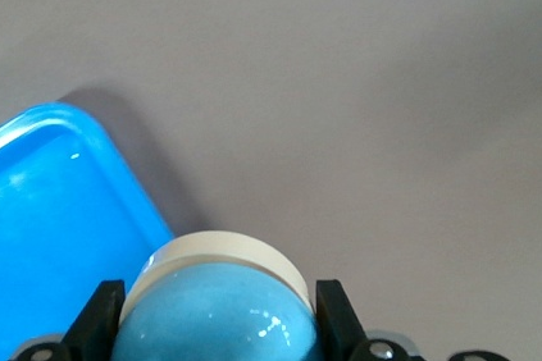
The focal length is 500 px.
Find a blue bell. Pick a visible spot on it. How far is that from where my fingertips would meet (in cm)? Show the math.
Where the fingertips would meet: pixel (220, 300), depth ≈ 16.4 cm
Blue bell: pixel (217, 355), depth ≈ 11.8 cm
Forward = object depth - fingertip depth = 11.8 - 16.4 = -4.6 cm
Right of the fingertips ≈ 0.2 cm
Down from the fingertips ≈ -0.3 cm
Distance = sqrt(forward^2 + right^2 + down^2) = sqrt((-4.6)^2 + 0.2^2 + (-0.3)^2) = 4.6 cm
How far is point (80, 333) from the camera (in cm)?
12.3
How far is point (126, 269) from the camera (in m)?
0.347
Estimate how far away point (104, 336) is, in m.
0.131
